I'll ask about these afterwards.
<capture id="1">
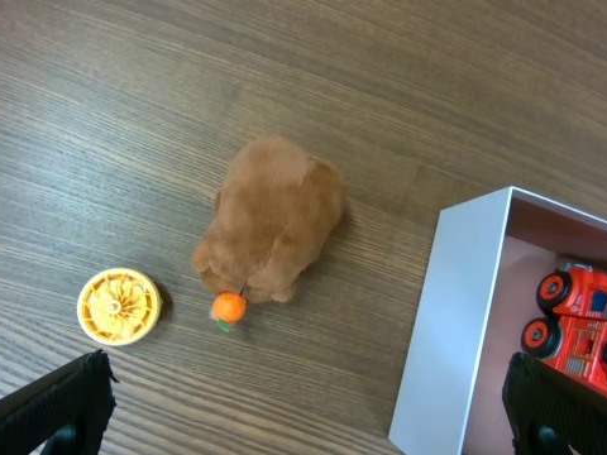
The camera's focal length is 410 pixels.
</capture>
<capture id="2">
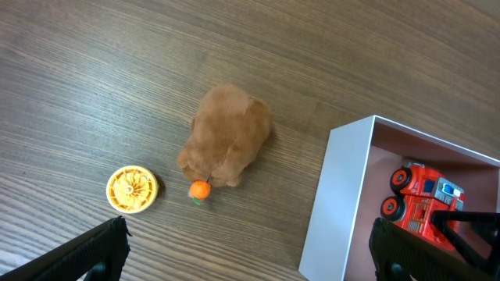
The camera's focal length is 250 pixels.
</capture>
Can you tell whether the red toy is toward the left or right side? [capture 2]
Right.
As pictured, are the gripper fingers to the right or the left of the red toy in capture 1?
Left.
